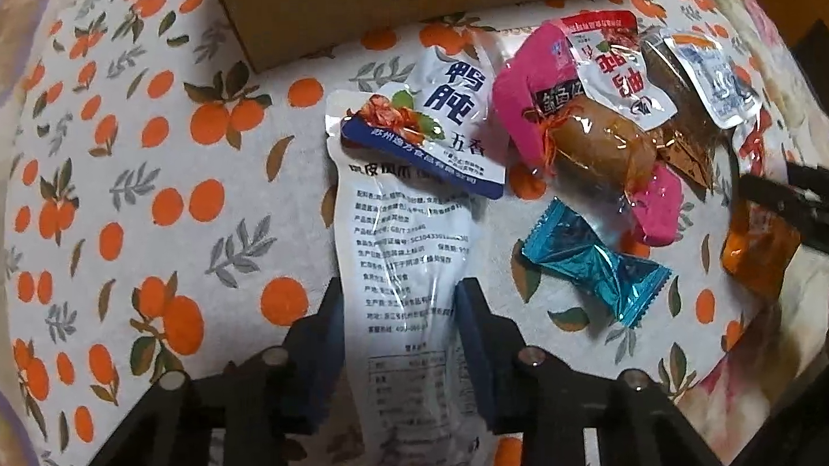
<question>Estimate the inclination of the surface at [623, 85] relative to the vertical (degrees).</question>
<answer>70 degrees</answer>
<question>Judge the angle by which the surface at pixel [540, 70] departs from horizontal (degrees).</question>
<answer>42 degrees</answer>
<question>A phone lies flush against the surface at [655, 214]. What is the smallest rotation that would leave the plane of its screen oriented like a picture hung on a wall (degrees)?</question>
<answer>71 degrees</answer>
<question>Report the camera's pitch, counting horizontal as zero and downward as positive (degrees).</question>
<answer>75 degrees</answer>
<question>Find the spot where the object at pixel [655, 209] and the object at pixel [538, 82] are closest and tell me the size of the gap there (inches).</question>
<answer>1.8 inches</answer>
